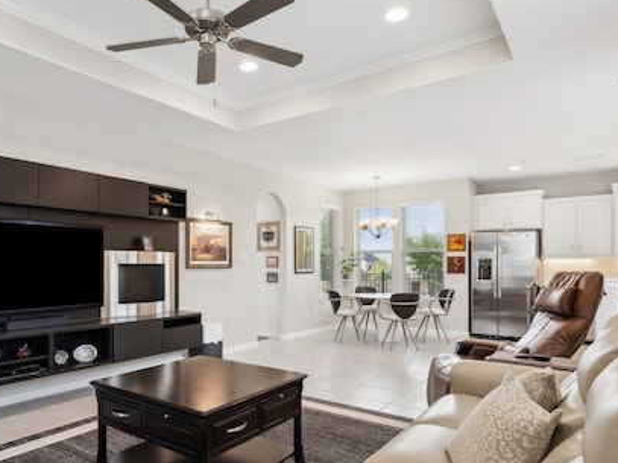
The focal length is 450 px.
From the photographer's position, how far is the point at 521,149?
21.1 feet

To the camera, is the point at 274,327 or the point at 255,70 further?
the point at 274,327

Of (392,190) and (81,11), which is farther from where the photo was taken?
(392,190)

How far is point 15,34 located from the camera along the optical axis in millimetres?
2959

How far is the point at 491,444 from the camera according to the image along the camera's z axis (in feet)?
5.07

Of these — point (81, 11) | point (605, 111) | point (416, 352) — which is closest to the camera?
point (81, 11)

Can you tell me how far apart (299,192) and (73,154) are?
4.30m

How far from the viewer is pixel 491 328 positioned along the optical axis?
311 inches

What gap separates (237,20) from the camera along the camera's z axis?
249cm

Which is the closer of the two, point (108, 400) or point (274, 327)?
point (108, 400)

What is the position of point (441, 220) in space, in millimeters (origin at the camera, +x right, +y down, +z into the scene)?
(2334, -160, 8641)

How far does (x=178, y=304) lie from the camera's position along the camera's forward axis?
519 cm

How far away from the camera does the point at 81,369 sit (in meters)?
3.91

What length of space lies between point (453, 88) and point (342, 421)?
288cm

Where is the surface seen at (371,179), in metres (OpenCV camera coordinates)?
(1.04, -0.88, 8.28)

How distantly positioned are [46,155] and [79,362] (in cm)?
194

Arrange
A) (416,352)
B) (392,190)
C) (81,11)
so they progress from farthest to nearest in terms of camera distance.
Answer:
(392,190), (416,352), (81,11)

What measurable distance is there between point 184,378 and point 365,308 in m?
5.20

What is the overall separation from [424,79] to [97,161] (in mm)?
3168

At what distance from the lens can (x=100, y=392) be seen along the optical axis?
7.59 feet

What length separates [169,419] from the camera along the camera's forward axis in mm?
2079

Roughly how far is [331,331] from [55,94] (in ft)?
19.9

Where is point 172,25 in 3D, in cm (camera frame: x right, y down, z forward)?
(-101, -150, 329)
